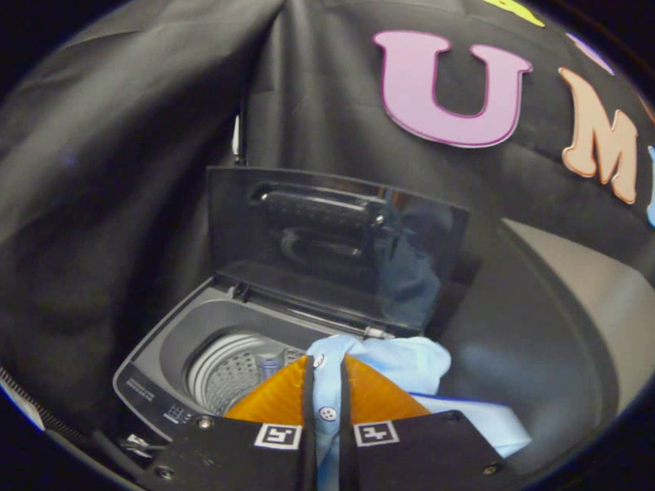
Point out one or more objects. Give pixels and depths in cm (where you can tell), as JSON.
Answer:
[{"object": "perforated drum", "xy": [233, 366]}, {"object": "washing machine", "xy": [154, 370], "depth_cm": 22.6}, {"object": "light blue buttoned shirt", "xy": [402, 363]}, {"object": "dark translucent lid", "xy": [331, 247], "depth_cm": 31.2}]

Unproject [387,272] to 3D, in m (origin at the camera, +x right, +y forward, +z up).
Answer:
(0.075, 0.310, -0.039)

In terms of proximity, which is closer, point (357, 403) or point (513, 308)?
point (357, 403)

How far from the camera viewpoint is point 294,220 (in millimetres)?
304

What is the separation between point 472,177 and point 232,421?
1.741 ft

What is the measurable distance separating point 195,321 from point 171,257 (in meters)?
0.169

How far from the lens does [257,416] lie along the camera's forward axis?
0.070 metres

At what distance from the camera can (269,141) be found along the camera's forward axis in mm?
466

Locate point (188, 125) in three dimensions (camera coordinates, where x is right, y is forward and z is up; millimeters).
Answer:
(-249, 355, 252)

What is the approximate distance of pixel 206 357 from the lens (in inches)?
12.77

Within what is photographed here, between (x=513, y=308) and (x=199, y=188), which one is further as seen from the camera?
(x=199, y=188)

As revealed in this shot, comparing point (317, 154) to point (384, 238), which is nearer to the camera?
point (384, 238)

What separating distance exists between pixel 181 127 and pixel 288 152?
228mm

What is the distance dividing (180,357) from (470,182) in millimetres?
611

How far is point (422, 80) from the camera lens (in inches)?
13.88

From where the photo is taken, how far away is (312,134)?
479 millimetres

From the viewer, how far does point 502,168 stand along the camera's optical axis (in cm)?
38.6

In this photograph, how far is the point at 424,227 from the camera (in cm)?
27.0
